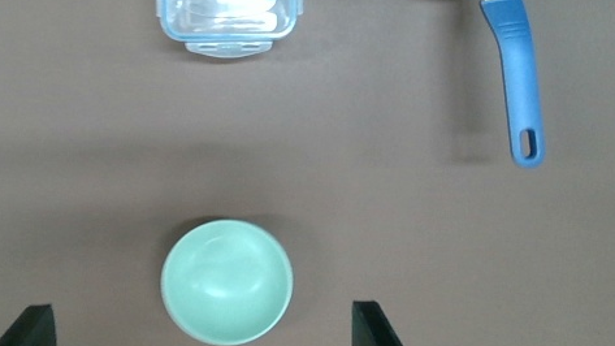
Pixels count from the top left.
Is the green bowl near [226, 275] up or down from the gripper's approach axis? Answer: Down.
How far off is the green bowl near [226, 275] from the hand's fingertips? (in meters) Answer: 0.416 meters.
